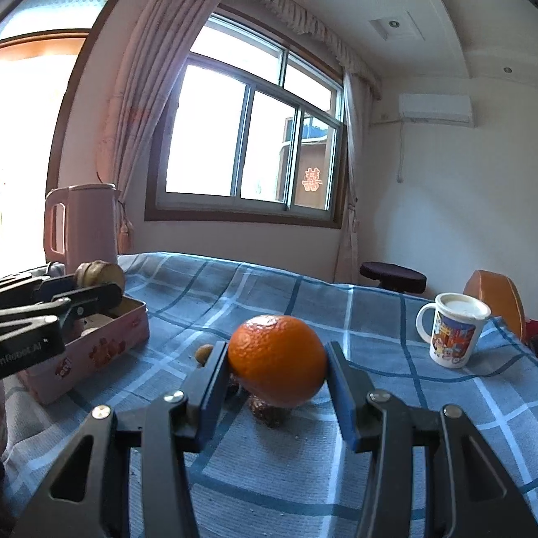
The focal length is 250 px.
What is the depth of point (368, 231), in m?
2.561
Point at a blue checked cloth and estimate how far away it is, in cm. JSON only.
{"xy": [291, 481], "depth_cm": 14.7}
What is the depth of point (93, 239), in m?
0.434
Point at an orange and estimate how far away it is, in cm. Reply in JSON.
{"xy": [277, 357], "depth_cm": 9.6}
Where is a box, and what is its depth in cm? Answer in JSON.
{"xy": [107, 337], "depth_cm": 24.2}
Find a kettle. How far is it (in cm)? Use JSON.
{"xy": [88, 234], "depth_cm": 42.4}
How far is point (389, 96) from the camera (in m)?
2.013
